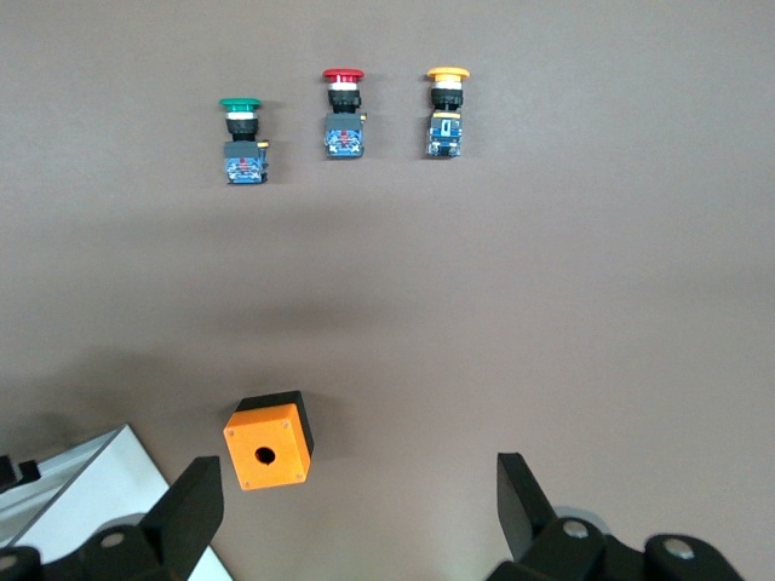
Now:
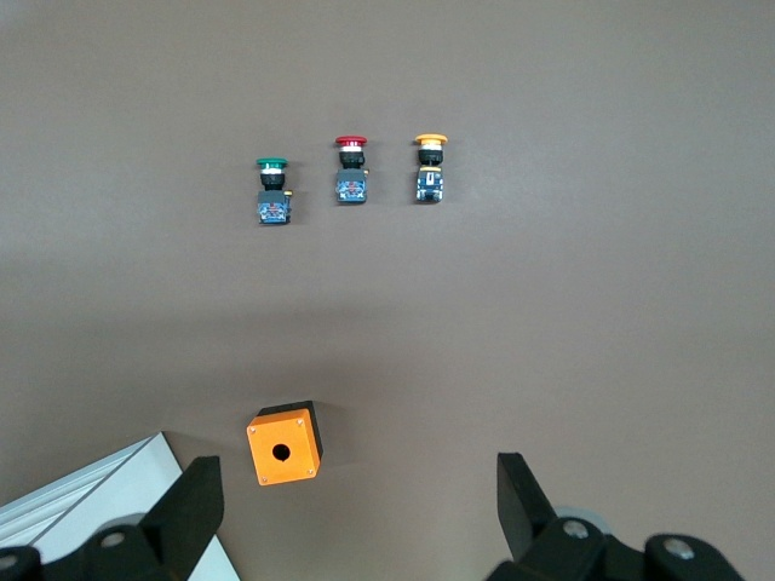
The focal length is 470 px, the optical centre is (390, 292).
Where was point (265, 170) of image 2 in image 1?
[232, 113]
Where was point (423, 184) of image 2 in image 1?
[436, 135]
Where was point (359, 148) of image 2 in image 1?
[353, 85]
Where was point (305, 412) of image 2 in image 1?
[292, 408]
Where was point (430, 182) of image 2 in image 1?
[446, 132]
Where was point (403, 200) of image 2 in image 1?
[410, 153]
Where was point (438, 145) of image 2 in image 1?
[458, 83]
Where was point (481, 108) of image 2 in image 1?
[514, 31]
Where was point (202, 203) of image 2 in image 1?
[155, 156]
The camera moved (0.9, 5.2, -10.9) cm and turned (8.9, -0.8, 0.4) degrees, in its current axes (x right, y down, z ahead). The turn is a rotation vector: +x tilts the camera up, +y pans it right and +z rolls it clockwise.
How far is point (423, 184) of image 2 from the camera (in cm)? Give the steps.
In image 1: (436, 135)
Lens distortion: small
Corrected for the turn = (436, 135) rotated by (-8.9, 0.8, -0.4) degrees = (440, 212)
Disparity in y = 212 - 184 = 28 px
Pixels from centre = 212 - 292 = -80 px
Depth = (focal length × move down - pixels from centre × move ahead) / disparity = (470 × 5.2 - (-80) × (-10.9)) / 28 = (2444 - 872) / 28 = 1572 / 28 = 56.1 cm
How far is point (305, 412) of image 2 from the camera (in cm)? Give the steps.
In image 1: (292, 408)
Lens distortion: small
Corrected for the turn = (292, 408) rotated by (-8.9, 0.8, -0.4) degrees = (295, 489)
Disparity in y = 489 - 412 = 77 px
Pixels from centre = 489 - 292 = 197 px
Depth = (focal length × move down - pixels from centre × move ahead) / disparity = (470 × 5.2 - 197 × (-10.9)) / 77 = (2444 - (-2147.3)) / 77 = 4591.3 / 77 = 59.6 cm
